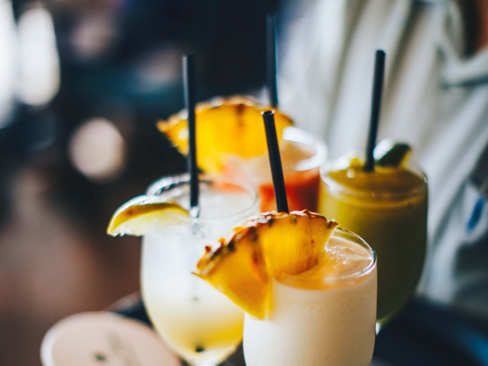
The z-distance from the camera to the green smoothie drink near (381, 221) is 0.41 m.
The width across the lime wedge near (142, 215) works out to 0.02 m.
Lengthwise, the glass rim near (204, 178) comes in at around 0.08 m.
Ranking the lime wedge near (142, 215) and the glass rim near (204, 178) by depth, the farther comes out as the glass rim.
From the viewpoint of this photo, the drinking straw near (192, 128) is 0.41 m away.
